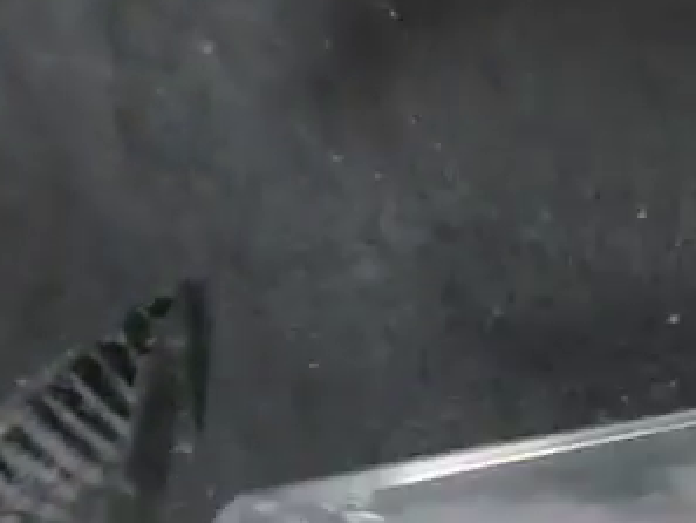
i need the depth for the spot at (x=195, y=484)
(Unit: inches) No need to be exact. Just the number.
7
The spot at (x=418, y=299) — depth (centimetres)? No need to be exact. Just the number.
15
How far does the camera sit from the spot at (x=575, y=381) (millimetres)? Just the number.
156
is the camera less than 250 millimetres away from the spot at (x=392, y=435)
yes
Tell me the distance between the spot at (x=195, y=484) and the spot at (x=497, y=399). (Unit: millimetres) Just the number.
53
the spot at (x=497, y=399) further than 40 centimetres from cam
no
